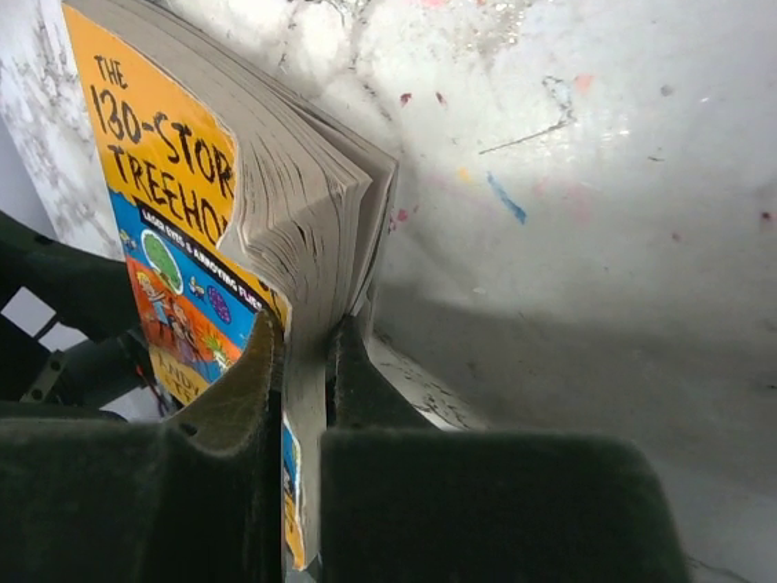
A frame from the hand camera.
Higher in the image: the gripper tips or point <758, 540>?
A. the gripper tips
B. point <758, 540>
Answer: A. the gripper tips
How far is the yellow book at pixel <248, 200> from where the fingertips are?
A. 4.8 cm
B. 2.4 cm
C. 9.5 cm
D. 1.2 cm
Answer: A. 4.8 cm
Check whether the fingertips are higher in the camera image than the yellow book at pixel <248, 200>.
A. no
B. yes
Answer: A. no
